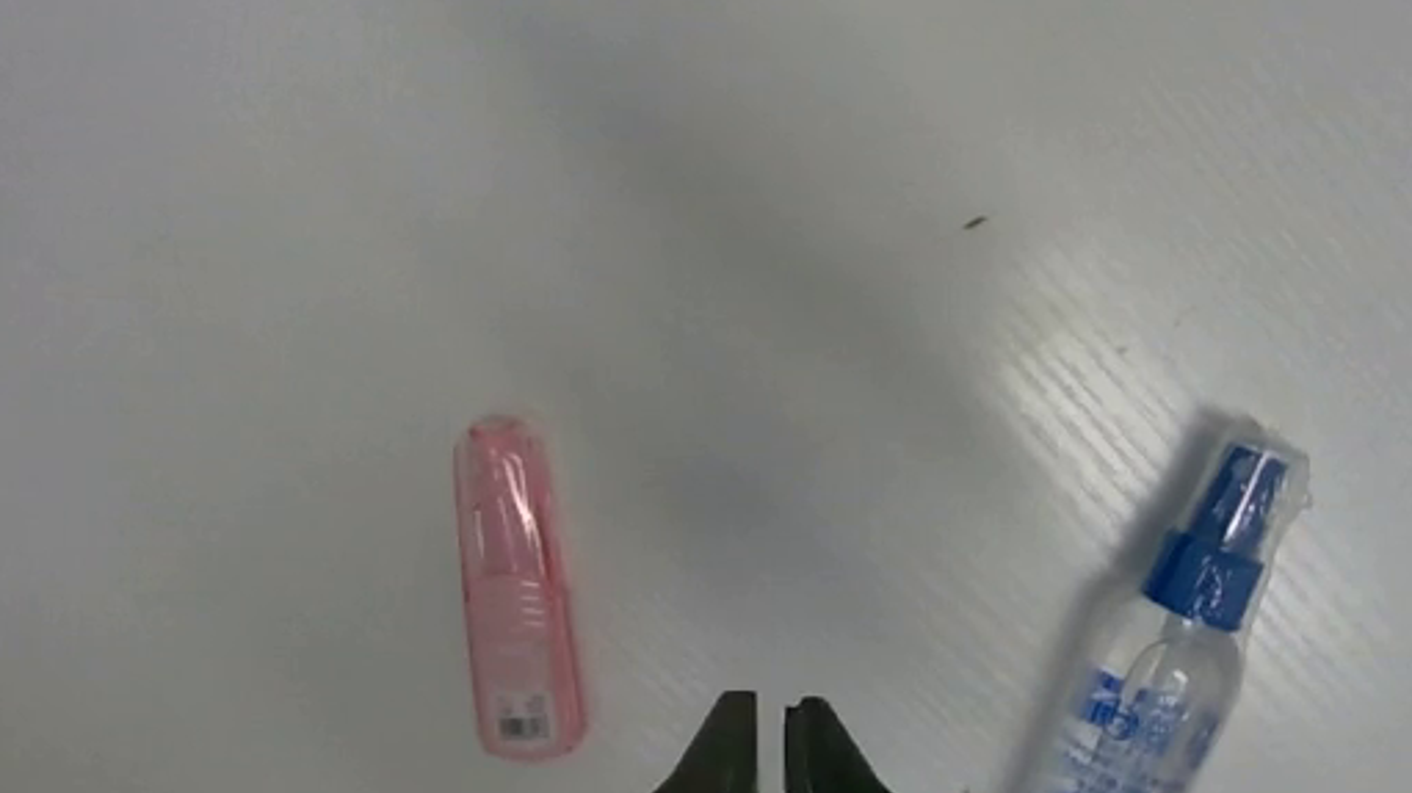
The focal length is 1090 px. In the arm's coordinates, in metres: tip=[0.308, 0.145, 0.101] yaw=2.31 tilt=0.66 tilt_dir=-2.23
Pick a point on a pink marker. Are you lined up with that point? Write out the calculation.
Pink marker: at (515, 589)
Going straight down, the gripper lands at: (840, 553)
Offset right in the image ≈ -0.078 m
Offset up in the image ≈ -0.009 m
Image right, in the arm's axes = (cos(yaw), sin(yaw)) = (cos(2.31), sin(2.31)) = (-0.674, 0.739)
Image up, in the arm's axes = (-sin(yaw), cos(yaw)) = (-0.739, -0.674)
Move = offset right × image right + offset up × image up = -0.078 × (-0.674, 0.739) + (-0.009) × (-0.739, -0.674) = (0.059, -0.052) m
Goal = tip + move = (0.308, 0.145) + (0.059, -0.052) = (0.367, 0.093) m
Distance to move = √(0.059² + (-0.052)²) = 0.079 m
Lined up (within 0.02 m)? 0.079 ≥ 0.02, so no
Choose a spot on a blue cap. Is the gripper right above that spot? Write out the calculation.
Blue cap: at (1208, 567)
Going straight down, the gripper lands at: (840, 553)
Offset right in the image ≈ 0.081 m
Offset up in the image ≈ 0.002 m
Image right, in the arm's axes = (cos(yaw), sin(yaw)) = (cos(2.31), sin(2.31)) = (-0.674, 0.739)
Image up, in the arm's axes = (-sin(yaw), cos(yaw)) = (-0.739, -0.674)
Move = offset right × image right + offset up × image up = 0.081 × (-0.674, 0.739) + 0.002 × (-0.739, -0.674) = (-0.056, 0.059) m
Goal = tip + move = (0.308, 0.145) + (-0.056, 0.059) = (0.252, 0.204) m
Distance to move = √((-0.056)² + 0.059²) = 0.081 m
Lined up (within 0.02 m)? 0.081 ≥ 0.02, so no
